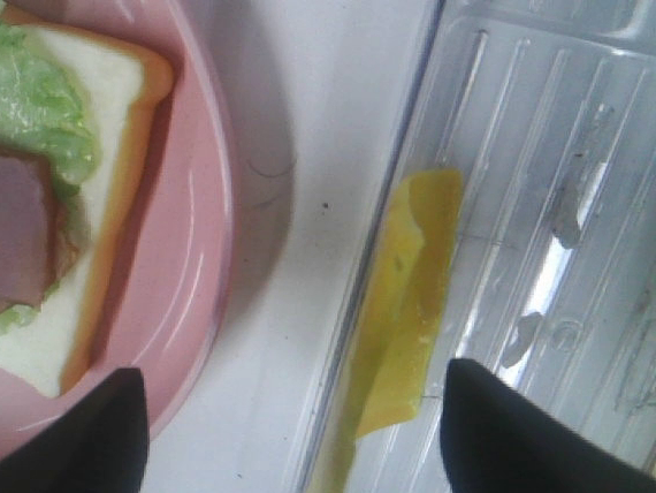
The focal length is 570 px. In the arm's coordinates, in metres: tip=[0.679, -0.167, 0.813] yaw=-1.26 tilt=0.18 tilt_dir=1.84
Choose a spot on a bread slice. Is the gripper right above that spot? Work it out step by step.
Bread slice: pixel (122, 80)
Spot straight below the gripper: (322, 278)
Error right in the picture ≈ -0.054 m
Error up in the picture ≈ 0.060 m
Picture right, in the arm's axes = (cos(yaw), sin(yaw)) = (cos(-1.26), sin(-1.26)) = (0.306, -0.952)
Picture up, in the arm's axes = (-sin(yaw), cos(yaw)) = (0.952, 0.306)
Move = error right × picture right + error up × picture up = -0.054 × (0.306, -0.952) + 0.060 × (0.952, 0.306) = (0.041, 0.070) m
Target = tip + move = (0.679, -0.167) + (0.041, 0.070) = (0.720, -0.097) m
Distance to move = √(0.041² + 0.070²) = 0.081 m
Lined up (within 0.02 m)? 0.081 ≥ 0.02, so no
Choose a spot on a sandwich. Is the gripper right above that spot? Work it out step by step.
Sandwich: pixel (38, 108)
Spot straight below the gripper: (322, 278)
Error right in the picture ≈ -0.076 m
Error up in the picture ≈ 0.053 m
Picture right, in the arm's axes = (cos(yaw), sin(yaw)) = (cos(-1.26), sin(-1.26)) = (0.306, -0.952)
Picture up, in the arm's axes = (-sin(yaw), cos(yaw)) = (0.952, 0.306)
Move = error right × picture right + error up × picture up = -0.076 × (0.306, -0.952) + 0.053 × (0.952, 0.306) = (0.027, 0.089) m
Target = tip + move = (0.679, -0.167) + (0.027, 0.089) = (0.706, -0.078) m
Distance to move = √(0.027² + 0.089²) = 0.093 m
Lined up (within 0.02 m)? 0.093 ≥ 0.02, so no
